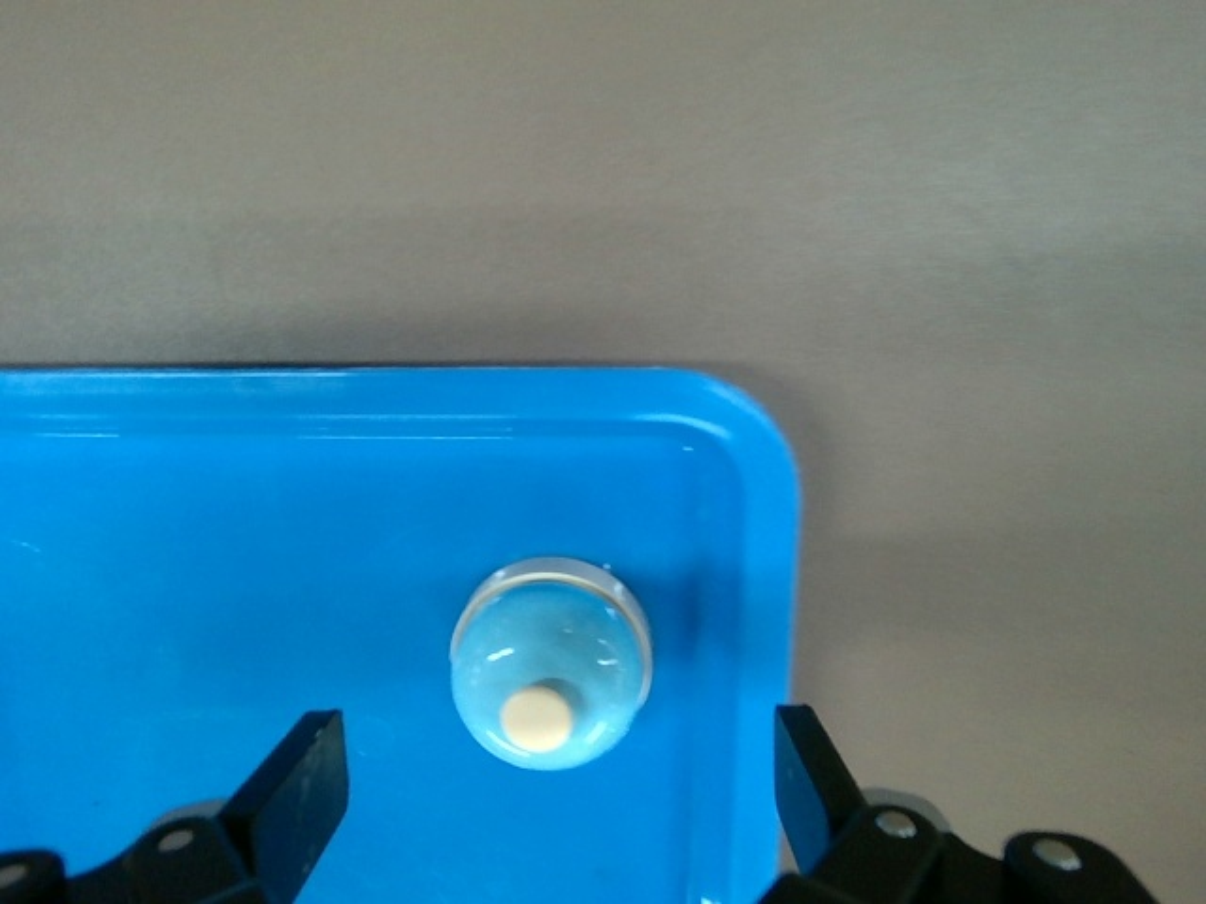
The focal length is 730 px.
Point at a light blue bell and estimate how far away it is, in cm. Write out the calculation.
Location: (553, 665)
Edge pixels: (551, 558), (551, 769)
Apparent span = 769 - 558 = 211 px
True span ≈ 6.2 cm
Depth = focal length * true span / apparent span = 730 * 6.2 / 211 = 21.5 cm
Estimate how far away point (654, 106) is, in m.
0.209
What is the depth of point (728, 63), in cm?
20.6
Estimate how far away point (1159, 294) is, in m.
0.212
